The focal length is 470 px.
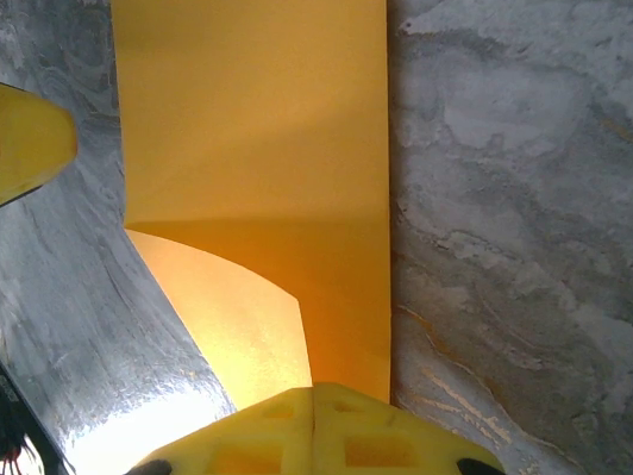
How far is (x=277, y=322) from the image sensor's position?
0.120 metres

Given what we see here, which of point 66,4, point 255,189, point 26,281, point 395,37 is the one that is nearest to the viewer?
point 395,37

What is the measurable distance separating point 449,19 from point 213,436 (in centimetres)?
8.4

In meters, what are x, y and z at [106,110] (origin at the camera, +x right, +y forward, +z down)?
(-0.086, 0.187, -0.052)

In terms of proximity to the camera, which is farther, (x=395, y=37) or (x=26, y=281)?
(x=26, y=281)

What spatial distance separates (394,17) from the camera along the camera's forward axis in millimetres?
94

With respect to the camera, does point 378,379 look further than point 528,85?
Yes

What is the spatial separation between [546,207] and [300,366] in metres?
0.069

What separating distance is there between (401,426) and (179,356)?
132 mm

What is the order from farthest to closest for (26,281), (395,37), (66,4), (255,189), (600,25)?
(26,281) → (66,4) → (255,189) → (395,37) → (600,25)

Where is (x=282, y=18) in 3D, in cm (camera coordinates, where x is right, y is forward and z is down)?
(-0.8, 10.5, -5.0)

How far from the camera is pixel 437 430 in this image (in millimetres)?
72

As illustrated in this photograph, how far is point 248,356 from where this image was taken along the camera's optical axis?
131 millimetres

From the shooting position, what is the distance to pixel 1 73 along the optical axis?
0.883ft

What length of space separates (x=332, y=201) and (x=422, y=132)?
0.025m

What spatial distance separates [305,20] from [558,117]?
5.6 cm

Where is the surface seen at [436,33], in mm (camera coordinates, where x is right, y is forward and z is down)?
(23, 89, -39)

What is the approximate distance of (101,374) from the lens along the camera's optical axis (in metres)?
0.250

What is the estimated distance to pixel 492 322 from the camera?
0.093 meters

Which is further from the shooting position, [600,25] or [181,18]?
[181,18]

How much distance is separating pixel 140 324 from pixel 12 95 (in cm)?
10.4

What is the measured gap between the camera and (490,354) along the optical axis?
9.4 centimetres

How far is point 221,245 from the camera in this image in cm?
13.1
